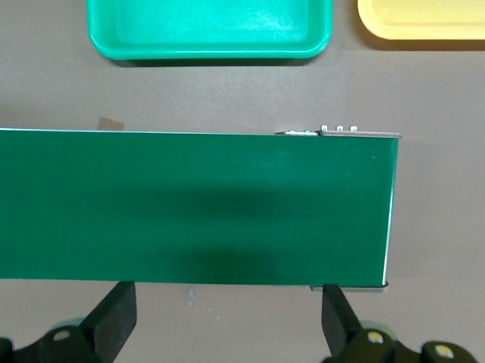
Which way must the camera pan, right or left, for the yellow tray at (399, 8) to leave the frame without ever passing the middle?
Left.

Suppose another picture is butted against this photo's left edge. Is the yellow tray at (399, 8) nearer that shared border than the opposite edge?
No.

